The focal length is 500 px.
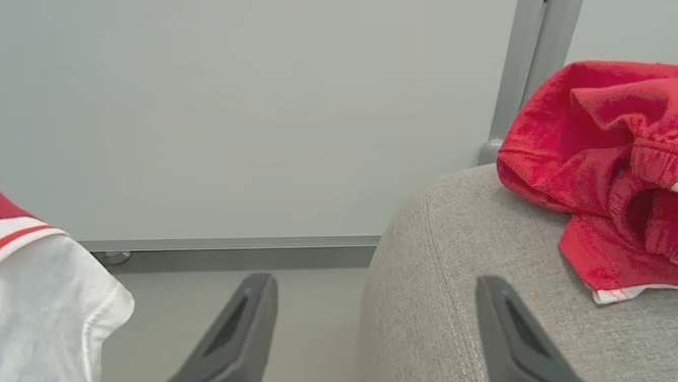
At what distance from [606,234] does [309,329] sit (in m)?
0.488

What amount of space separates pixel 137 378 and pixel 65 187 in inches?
10.70

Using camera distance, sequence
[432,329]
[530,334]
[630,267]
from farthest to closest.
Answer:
[432,329] → [630,267] → [530,334]

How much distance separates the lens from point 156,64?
1.991 ft

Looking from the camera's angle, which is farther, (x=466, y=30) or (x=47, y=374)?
(x=466, y=30)

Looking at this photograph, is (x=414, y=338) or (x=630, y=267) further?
(x=414, y=338)

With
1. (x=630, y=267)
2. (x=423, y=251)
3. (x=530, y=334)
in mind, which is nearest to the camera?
(x=530, y=334)

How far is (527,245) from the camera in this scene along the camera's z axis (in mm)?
300

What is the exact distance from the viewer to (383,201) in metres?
0.722

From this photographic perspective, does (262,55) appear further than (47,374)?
Yes

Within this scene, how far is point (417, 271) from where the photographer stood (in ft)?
1.086

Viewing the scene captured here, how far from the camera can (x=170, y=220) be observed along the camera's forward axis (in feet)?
2.357

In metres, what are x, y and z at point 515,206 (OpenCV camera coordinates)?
(0.119, 0.011, 0.335)

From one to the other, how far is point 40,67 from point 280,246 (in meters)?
0.374

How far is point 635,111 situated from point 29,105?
25.28 inches

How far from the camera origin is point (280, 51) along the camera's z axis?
23.89 inches

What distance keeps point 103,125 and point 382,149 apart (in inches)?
13.88

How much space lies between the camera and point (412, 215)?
387 millimetres

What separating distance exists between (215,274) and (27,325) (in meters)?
0.606

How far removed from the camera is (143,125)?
643 millimetres

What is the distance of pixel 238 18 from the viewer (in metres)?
0.585

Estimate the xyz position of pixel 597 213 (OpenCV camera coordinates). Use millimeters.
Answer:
(150, 13, 283)

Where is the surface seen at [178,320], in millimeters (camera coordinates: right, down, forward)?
(-228, 184, 702)
